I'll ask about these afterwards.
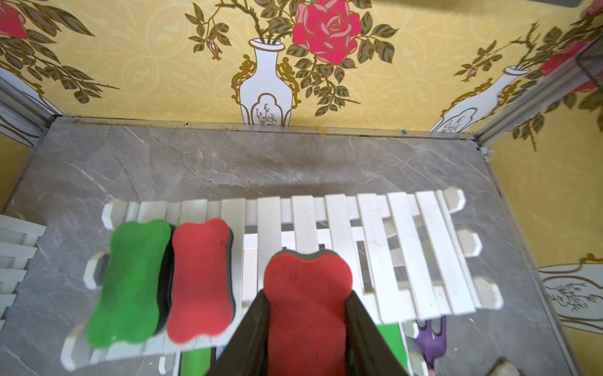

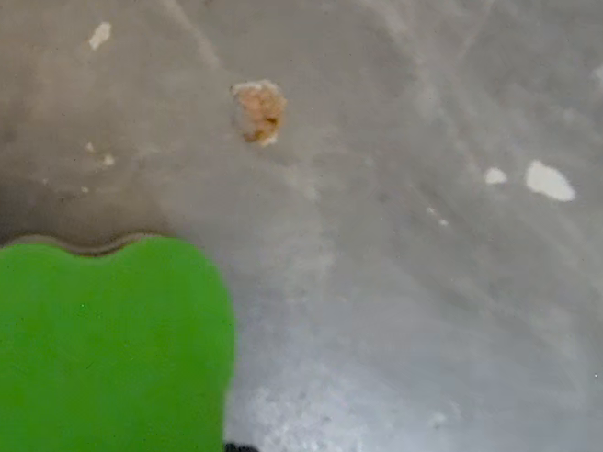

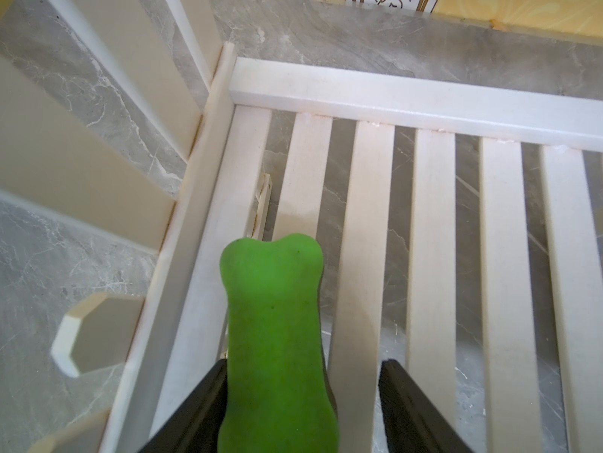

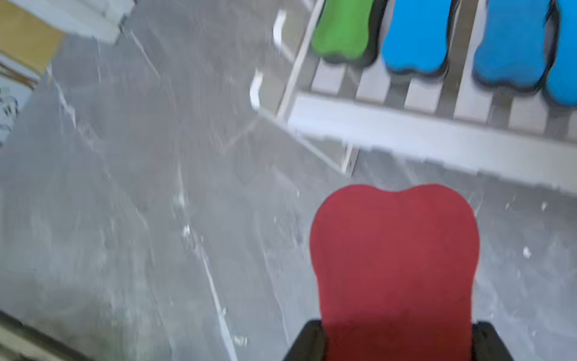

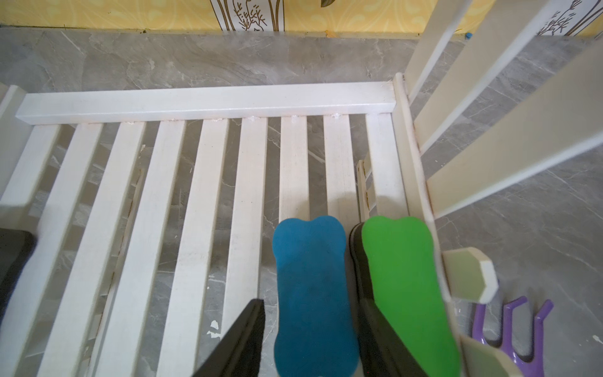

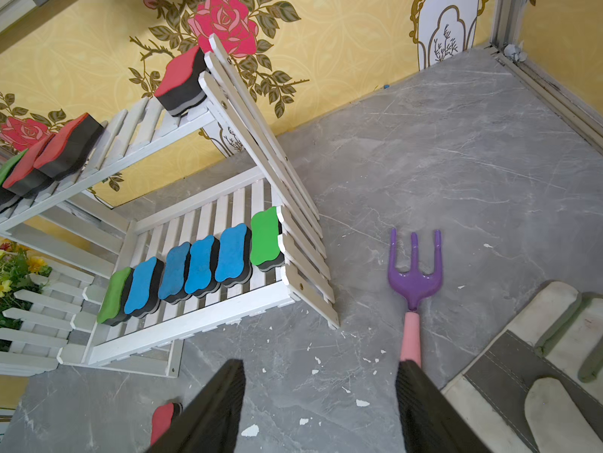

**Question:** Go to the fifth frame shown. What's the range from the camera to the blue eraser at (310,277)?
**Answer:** The depth is 4.2 inches.

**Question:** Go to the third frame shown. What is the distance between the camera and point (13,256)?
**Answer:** Point (13,256) sits about 9.6 inches away.

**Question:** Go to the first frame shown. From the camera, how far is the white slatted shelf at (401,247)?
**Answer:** It's 7.4 inches away.

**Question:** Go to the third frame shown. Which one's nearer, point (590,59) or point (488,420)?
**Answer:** Should be point (488,420).

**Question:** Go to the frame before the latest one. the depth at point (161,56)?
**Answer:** It's roughly 14.2 inches from the lens.

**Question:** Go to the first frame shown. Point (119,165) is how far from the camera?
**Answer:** The camera is 18.6 inches from point (119,165).

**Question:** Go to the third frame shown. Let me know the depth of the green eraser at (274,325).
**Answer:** The depth is 3.4 inches.

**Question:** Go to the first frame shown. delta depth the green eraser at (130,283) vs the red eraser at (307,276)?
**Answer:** About 1.9 inches further away.

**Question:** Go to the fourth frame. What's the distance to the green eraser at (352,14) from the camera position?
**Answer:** Looks like 9.3 inches.

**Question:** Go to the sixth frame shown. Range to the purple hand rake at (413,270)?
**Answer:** Somewhere near 13.9 inches.

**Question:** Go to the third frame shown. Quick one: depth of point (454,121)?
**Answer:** It's about 4.9 inches away.

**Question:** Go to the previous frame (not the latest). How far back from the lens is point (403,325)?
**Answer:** Maybe 3.8 inches.

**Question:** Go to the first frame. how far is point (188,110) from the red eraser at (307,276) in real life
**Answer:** Close to 22.4 inches.

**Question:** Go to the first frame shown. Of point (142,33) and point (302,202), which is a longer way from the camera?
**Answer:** I'd go with point (142,33).

